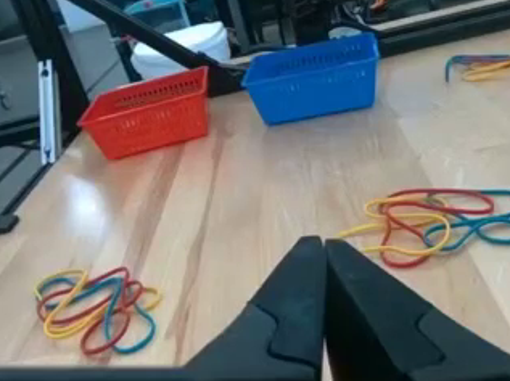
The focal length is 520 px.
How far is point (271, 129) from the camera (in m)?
0.593
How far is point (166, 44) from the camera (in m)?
0.719
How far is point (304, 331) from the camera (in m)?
0.066
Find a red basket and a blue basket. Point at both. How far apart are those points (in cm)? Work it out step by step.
Red basket: pixel (143, 116), depth ≈ 59.3 cm
Blue basket: pixel (309, 82), depth ≈ 56.3 cm
Gap in the image plane ≈ 18.9 cm
Depth gap = 59.3 - 56.3 = 3.0 cm
Distance = √(gap in the image plane² + depth gap²) = √(18.9² + 3.0²) = 19.1 cm
